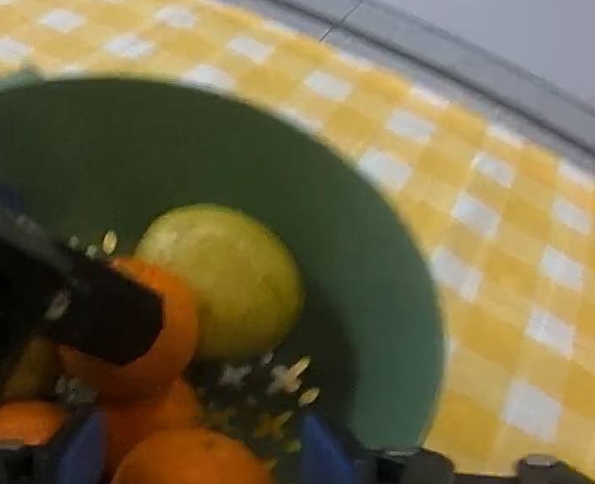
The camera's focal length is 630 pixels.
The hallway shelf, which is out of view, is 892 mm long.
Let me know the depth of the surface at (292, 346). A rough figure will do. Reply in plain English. It's about 26 cm away.
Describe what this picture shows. A dark gripper reaches into a green bowl holding orange fruits and a yellow-green fruit, on a yellow and white checked tablecloth.
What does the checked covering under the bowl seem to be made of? Cloth or plastic-coated fabric
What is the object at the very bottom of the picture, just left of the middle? It is a round orange fruit that looks like an orange or a mandarin.
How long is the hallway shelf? 892 mm
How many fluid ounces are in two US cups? 16 fluid ounces
